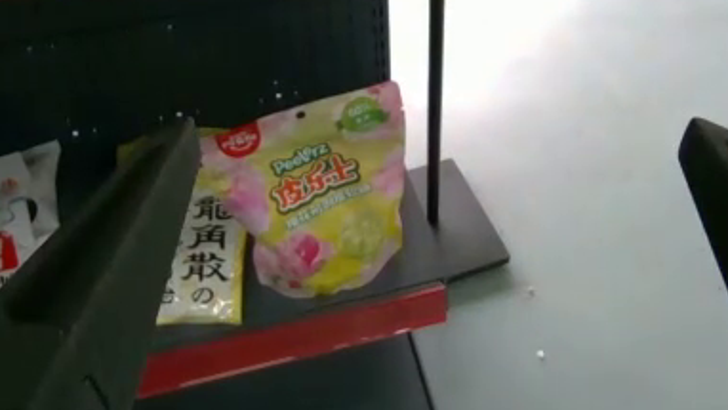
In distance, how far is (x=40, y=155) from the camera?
2.483ft

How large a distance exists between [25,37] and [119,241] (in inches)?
27.79

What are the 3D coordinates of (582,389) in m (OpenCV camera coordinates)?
(0.380, 0.320, 1.106)

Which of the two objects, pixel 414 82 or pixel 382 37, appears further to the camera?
pixel 414 82

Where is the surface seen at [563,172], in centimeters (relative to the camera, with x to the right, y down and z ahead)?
(45.3, -7.4, 141.5)

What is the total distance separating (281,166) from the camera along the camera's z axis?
0.543 metres

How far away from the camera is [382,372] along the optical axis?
3.311ft

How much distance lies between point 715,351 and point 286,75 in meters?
0.925

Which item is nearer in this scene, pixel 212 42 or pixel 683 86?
pixel 212 42

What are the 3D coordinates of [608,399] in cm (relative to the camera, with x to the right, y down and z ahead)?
(42.2, 33.3, 109.3)

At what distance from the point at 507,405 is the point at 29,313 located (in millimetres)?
1099

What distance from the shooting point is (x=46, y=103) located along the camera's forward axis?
74.5 centimetres

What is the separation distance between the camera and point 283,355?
64.5 cm

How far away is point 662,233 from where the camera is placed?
1306mm

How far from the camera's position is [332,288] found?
0.640 meters

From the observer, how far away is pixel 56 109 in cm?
75.1

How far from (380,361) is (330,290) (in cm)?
41.3

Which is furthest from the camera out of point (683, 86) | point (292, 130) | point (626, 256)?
point (683, 86)

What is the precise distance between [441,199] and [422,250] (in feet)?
2.193

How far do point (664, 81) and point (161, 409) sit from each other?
140.8 centimetres

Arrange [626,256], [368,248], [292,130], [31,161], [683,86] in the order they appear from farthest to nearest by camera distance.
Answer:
[683,86] > [626,256] > [31,161] > [368,248] > [292,130]

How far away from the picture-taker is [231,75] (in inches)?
30.28

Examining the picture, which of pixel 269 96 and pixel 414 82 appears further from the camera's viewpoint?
pixel 414 82
